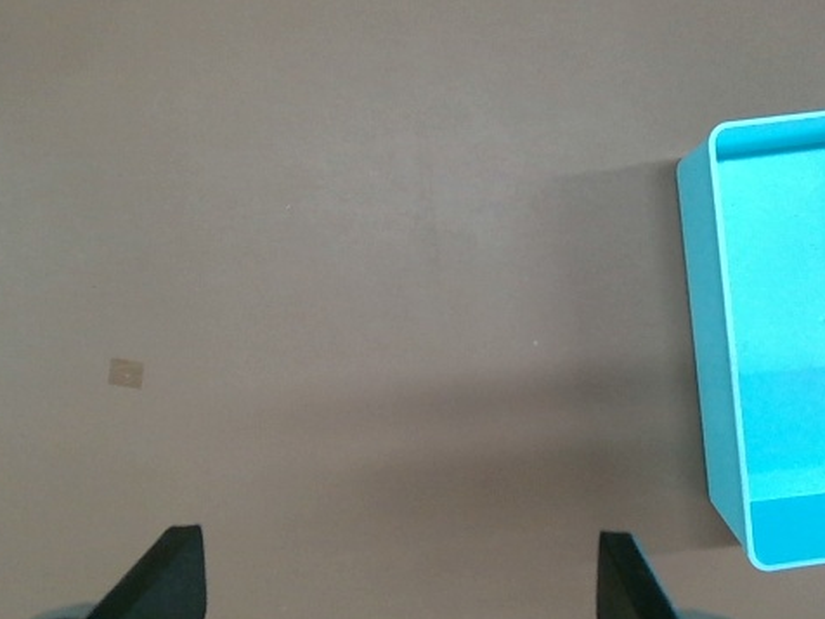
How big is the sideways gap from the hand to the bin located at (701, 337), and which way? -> Just about 21.7 cm right.
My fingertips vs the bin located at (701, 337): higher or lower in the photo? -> The fingertips are lower in the photo.
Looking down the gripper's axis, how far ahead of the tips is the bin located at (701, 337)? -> The bin located at (701, 337): 37.8 cm.
